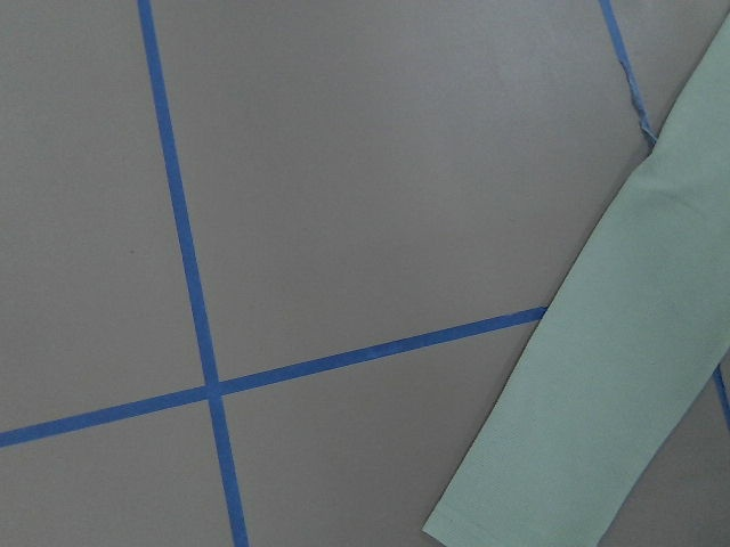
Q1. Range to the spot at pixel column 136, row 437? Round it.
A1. about 37 cm

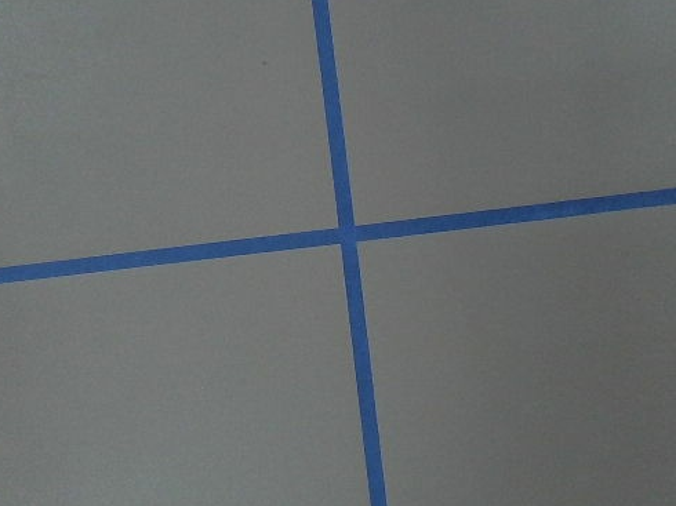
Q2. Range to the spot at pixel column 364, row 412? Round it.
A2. about 39 cm

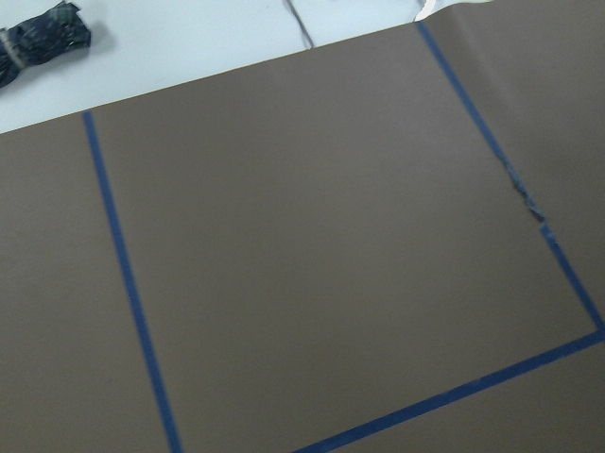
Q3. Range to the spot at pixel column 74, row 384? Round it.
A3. about 37 cm

